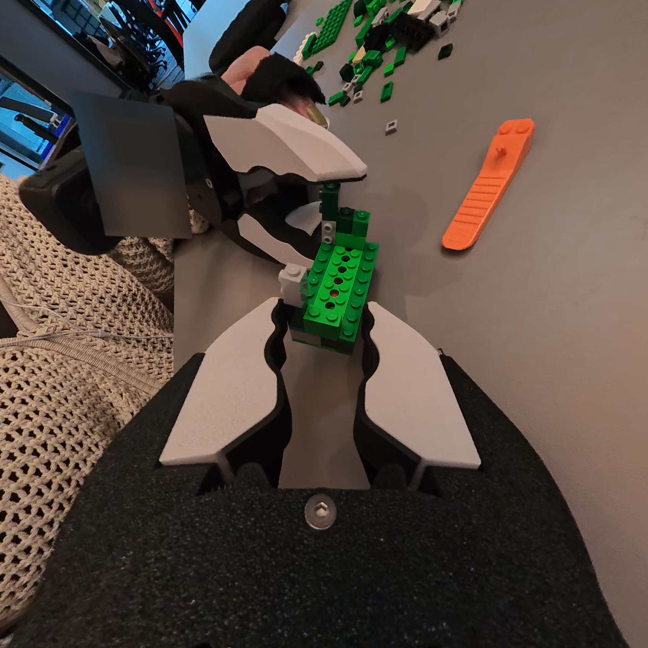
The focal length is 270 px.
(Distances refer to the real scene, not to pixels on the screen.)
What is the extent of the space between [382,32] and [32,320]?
1.292ft

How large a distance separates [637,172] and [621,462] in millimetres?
116

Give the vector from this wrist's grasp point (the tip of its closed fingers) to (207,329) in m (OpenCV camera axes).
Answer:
(-0.106, 0.015, 0.104)

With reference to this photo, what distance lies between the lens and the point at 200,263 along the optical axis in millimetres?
298

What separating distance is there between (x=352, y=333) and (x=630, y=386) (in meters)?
0.100

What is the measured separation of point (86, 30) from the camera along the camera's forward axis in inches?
153.72

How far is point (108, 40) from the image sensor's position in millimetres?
3690

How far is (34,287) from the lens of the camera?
0.814 ft

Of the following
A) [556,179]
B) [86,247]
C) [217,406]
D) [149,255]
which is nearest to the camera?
[217,406]

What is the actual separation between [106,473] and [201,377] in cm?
3.1

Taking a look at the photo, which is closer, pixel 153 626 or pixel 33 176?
pixel 153 626

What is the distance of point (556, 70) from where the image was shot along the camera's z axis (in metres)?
0.148

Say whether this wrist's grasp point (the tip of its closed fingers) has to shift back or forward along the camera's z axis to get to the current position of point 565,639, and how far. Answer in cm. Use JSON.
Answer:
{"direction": "back", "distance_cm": 10.6}

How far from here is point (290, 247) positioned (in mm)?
174

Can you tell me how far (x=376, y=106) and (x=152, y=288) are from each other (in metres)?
0.341

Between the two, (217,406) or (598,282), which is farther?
(598,282)

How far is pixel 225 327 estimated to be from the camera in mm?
234

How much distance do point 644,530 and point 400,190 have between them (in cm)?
18.6

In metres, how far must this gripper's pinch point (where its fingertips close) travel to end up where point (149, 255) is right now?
0.322

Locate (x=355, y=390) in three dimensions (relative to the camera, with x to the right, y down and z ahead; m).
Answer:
(0.017, 0.037, 0.149)

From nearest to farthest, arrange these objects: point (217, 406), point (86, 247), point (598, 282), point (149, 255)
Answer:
point (217, 406) → point (598, 282) → point (86, 247) → point (149, 255)

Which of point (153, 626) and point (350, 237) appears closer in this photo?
point (153, 626)

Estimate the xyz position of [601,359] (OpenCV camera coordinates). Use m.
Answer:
(0.103, 0.013, 0.101)

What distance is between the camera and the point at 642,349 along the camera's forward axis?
3.77 inches

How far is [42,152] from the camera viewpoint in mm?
3706

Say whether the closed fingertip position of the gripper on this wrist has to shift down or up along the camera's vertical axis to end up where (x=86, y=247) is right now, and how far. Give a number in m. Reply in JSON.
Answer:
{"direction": "up", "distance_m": 0.033}

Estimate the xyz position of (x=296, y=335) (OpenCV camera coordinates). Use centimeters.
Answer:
(-1.4, 0.6, 13.8)
